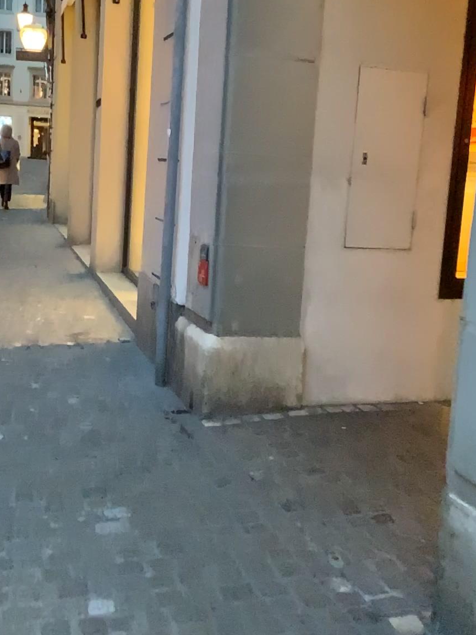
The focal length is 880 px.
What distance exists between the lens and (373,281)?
14.7 ft

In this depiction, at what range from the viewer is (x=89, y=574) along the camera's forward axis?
2.68 m

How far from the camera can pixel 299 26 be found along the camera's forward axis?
4075 millimetres

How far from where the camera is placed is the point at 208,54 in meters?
4.12

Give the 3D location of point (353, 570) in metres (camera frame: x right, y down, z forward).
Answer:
(0.36, 0.79, 2.78)

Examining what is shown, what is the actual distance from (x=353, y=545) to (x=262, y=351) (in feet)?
4.90

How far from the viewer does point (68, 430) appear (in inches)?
157

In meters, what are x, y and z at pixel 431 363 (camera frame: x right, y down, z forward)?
(1.02, 0.25, 4.68)

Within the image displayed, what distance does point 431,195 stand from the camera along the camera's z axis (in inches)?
177

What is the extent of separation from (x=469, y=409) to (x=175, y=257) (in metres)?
2.74

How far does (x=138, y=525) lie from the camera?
10.00ft

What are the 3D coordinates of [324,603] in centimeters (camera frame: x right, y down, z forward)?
(25, 83, 258)

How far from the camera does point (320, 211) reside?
428 centimetres

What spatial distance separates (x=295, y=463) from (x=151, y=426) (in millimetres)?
764

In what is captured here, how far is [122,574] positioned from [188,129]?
2523 millimetres

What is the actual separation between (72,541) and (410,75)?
9.22 ft

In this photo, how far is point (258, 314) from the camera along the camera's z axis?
14.1 ft
